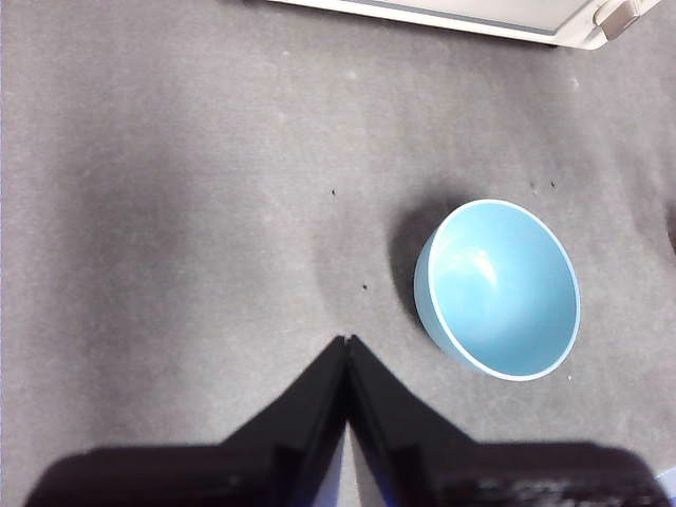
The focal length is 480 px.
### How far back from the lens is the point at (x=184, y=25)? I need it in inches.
about 13.4 inches

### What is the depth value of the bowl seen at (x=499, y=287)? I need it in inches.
about 14.4 inches

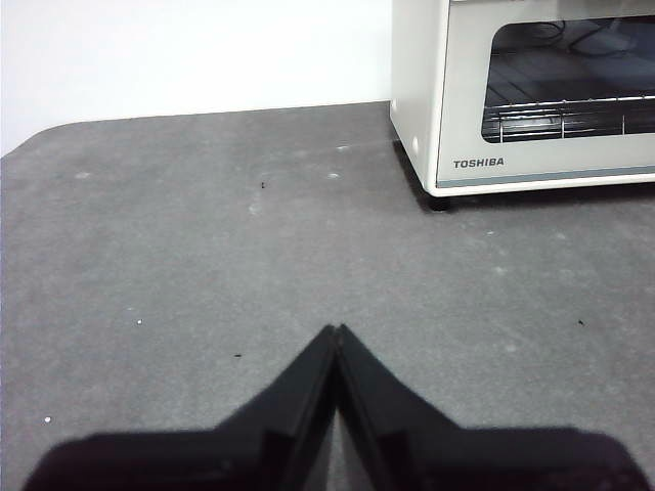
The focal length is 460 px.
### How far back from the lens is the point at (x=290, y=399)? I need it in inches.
about 3.5 inches

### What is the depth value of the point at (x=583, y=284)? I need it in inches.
about 12.8 inches

